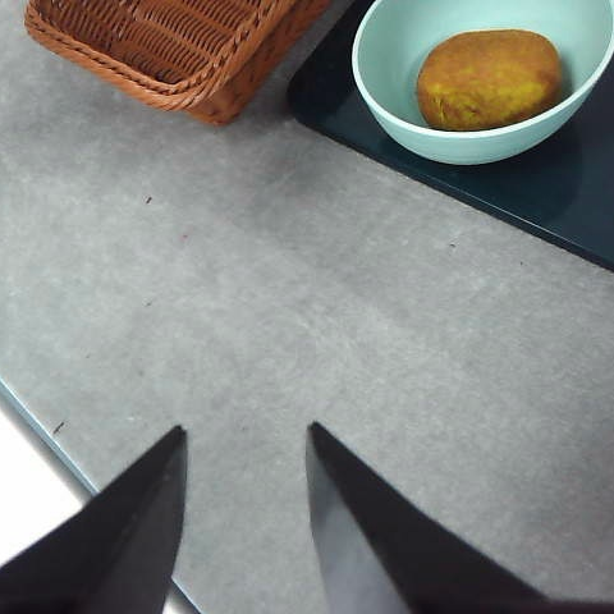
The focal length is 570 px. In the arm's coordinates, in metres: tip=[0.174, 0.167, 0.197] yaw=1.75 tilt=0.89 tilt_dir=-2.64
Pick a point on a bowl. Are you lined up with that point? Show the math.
Bowl: at (401, 31)
Where the gripper would land if lowered straight down: (381, 525)
Error right in the picture ≈ 0.043 m
Error up in the picture ≈ 0.253 m
Picture right, in the arm's axes = (cos(yaw), sin(yaw)) = (cos(1.75), sin(1.75)) = (-0.178, 0.984)
Picture up, in the arm's axes = (-sin(yaw), cos(yaw)) = (-0.984, -0.178)
Move = error right × picture right + error up × picture up = 0.043 × (-0.178, 0.984) + 0.253 × (-0.984, -0.178) = (-0.257, -0.003) m
Goal = tip + move = (0.174, 0.167) + (-0.257, -0.003) = (-0.083, 0.164) m
Length of the move = √((-0.257)² + (-0.003)²) = 0.257 m
Lined up (within 0.02 m)? 0.257 ≥ 0.02, so no
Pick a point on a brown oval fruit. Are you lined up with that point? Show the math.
Brown oval fruit: at (485, 79)
Where the gripper would land if lowered straight down: (381, 525)
Error right in the picture ≈ 0.078 m
Error up in the picture ≈ 0.196 m
Picture right, in the arm's axes = (cos(yaw), sin(yaw)) = (cos(1.75), sin(1.75)) = (-0.178, 0.984)
Picture up, in the arm's axes = (-sin(yaw), cos(yaw)) = (-0.984, -0.178)
Move = error right × picture right + error up × picture up = 0.078 × (-0.178, 0.984) + 0.196 × (-0.984, -0.178) = (-0.207, 0.042) m
Goal = tip + move = (0.174, 0.167) + (-0.207, 0.042) = (-0.033, 0.209) m
Length of the move = √((-0.207)² + 0.042²) = 0.211 m
Lined up (within 0.02 m)? 0.211 ≥ 0.02, so no
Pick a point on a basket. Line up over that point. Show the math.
Basket: at (192, 56)
Where the gripper would land if lowered straight down: (381, 525)
Error right in the picture ≈ -0.099 m
Error up in the picture ≈ 0.315 m
Picture right, in the arm's axes = (cos(yaw), sin(yaw)) = (cos(1.75), sin(1.75)) = (-0.178, 0.984)
Picture up, in the arm's axes = (-sin(yaw), cos(yaw)) = (-0.984, -0.178)
Move = error right × picture right + error up × picture up = -0.099 × (-0.178, 0.984) + 0.315 × (-0.984, -0.178) = (-0.292, -0.153) m
Goal = tip + move = (0.174, 0.167) + (-0.292, -0.153) = (-0.118, 0.014) m
Length of the move = √((-0.292)² + (-0.153)²) = 0.330 m
Already lined up (within 0.02 m)? 0.330 ≥ 0.02, so no
